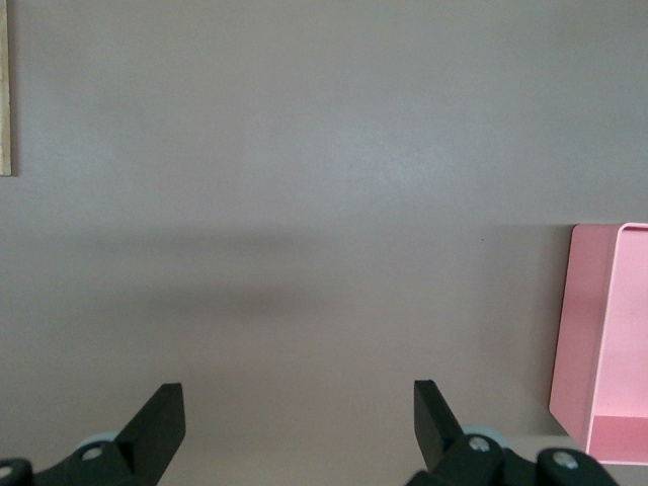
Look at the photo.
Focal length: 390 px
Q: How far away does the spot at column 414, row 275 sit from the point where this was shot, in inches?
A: 22.9
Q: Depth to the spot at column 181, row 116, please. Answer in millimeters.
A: 549
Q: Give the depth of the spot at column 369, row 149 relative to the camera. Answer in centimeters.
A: 55.7
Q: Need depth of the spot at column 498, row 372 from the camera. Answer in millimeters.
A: 604
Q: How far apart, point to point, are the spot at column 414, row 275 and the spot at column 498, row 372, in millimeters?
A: 205
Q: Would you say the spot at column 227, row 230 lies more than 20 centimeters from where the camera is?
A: Yep.
